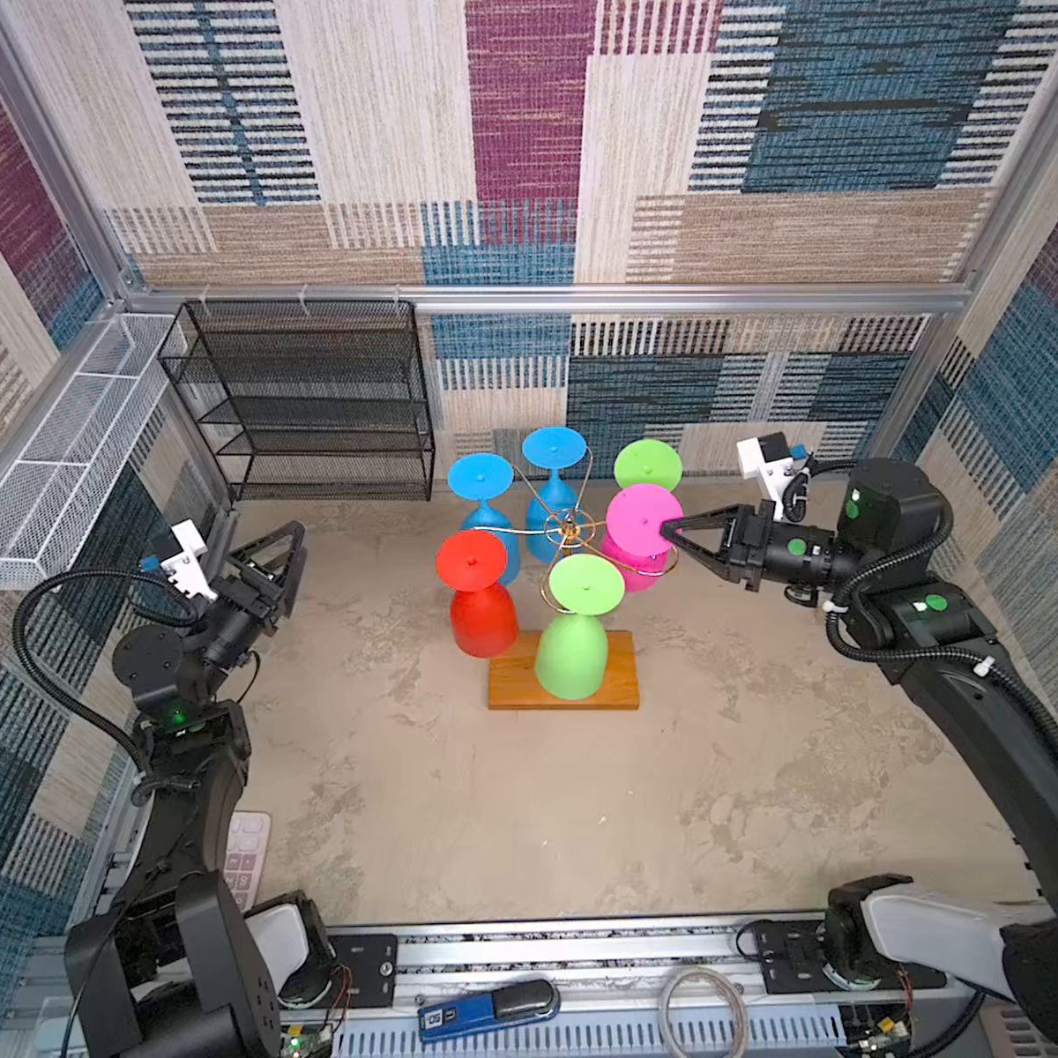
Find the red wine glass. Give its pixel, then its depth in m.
(473, 563), 0.702 m
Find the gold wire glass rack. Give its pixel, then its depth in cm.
(571, 526), 73.5 cm
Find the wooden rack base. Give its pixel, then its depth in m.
(510, 674), 0.969 m
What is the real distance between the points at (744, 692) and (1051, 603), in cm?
39.1
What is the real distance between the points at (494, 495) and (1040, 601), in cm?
71.5
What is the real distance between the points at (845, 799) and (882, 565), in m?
0.478
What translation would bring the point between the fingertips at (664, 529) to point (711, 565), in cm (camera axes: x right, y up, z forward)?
3.8, -3.5, -3.4
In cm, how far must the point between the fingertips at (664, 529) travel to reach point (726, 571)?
7.9
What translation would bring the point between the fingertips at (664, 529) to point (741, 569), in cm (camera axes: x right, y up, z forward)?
5.5, -3.8, -6.8
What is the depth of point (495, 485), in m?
0.759
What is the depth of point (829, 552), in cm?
58.8
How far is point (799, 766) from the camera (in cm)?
89.5
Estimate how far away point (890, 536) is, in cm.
53.1
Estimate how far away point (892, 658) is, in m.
0.534
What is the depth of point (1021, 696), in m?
0.472
